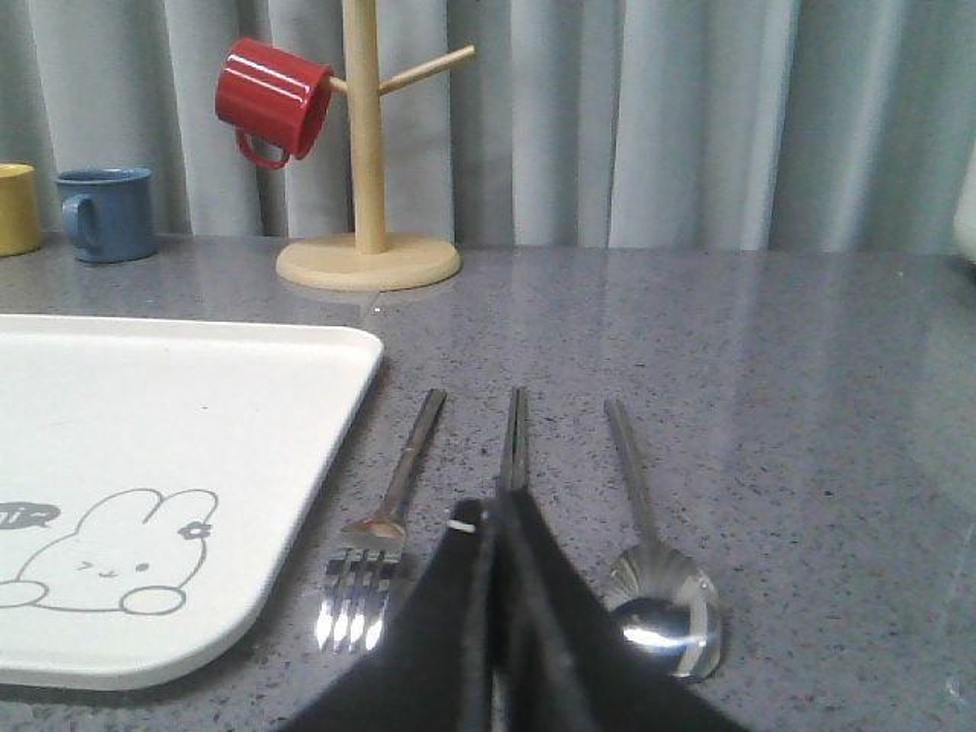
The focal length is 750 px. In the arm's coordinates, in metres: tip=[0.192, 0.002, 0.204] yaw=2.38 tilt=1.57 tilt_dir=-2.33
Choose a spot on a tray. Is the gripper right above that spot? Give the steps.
Tray: at (153, 398)
Going straight down, the gripper lands: below the picture
Error right in the picture ≈ -0.177 m
Error up in the picture ≈ 0.251 m
Picture right, in the arm's axes = (cos(yaw), sin(yaw)) = (cos(2.38), sin(2.38)) = (-0.724, 0.690)
Picture up, in the arm's axes = (-sin(yaw), cos(yaw)) = (-0.690, -0.724)
Move = error right × picture right + error up × picture up = -0.177 × (-0.724, 0.690) + 0.251 × (-0.690, -0.724) = (-0.045, -0.304) m
New position = tip + move = (0.192, 0.002) + (-0.045, -0.304) = (0.147, -0.302) m
Distance to move = √((-0.045)² + (-0.304)²) = 0.307 m
Lined up (within 0.02 m)? 0.307 ≥ 0.02, so no
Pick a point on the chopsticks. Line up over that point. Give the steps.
Chopsticks: at (517, 436)
Going straight down, the gripper lands: below the picture
Error right in the picture ≈ 0.006 m
Error up in the picture ≈ 0.218 m
Picture right, in the arm's axes = (cos(yaw), sin(yaw)) = (cos(2.38), sin(2.38)) = (-0.724, 0.690)
Picture up, in the arm's axes = (-sin(yaw), cos(yaw)) = (-0.690, -0.724)
Move = error right × picture right + error up × picture up = 0.006 × (-0.724, 0.690) + 0.218 × (-0.690, -0.724) = (-0.155, -0.154) m
New position = tip + move = (0.192, 0.002) + (-0.155, -0.154) = (0.037, -0.152) m
Distance to move = √((-0.155)² + (-0.154)²) = 0.218 m
Lined up already (within 0.02 m)? 0.218 ≥ 0.02, so no
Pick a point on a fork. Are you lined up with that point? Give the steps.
Fork: at (388, 526)
Going straight down, the gripper lands: below the picture
Error right in the picture ≈ -0.045 m
Error up in the picture ≈ 0.143 m
Picture right, in the arm's axes = (cos(yaw), sin(yaw)) = (cos(2.38), sin(2.38)) = (-0.724, 0.690)
Picture up, in the arm's axes = (-sin(yaw), cos(yaw)) = (-0.690, -0.724)
Move = error right × picture right + error up × picture up = -0.045 × (-0.724, 0.690) + 0.143 × (-0.690, -0.724) = (-0.066, -0.135) m
New position = tip + move = (0.192, 0.002) + (-0.066, -0.135) = (0.126, -0.133) m
Distance to move = √((-0.066)² + (-0.135)²) = 0.150 m
Lined up (within 0.02 m)? 0.150 ≥ 0.02, so no
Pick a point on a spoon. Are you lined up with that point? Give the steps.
Spoon: at (654, 587)
Going straight down, the gripper lands: below the picture
Error right in the picture ≈ 0.049 m
Error up in the picture ≈ 0.113 m
Picture right, in the arm's axes = (cos(yaw), sin(yaw)) = (cos(2.38), sin(2.38)) = (-0.724, 0.690)
Picture up, in the arm's axes = (-sin(yaw), cos(yaw)) = (-0.690, -0.724)
Move = error right × picture right + error up × picture up = 0.049 × (-0.724, 0.690) + 0.113 × (-0.690, -0.724) = (-0.113, -0.048) m
New position = tip + move = (0.192, 0.002) + (-0.113, -0.048) = (0.079, -0.046) m
Distance to move = √((-0.113)² + (-0.048)²) = 0.123 m
Lined up (within 0.02 m)? 0.123 ≥ 0.02, so no
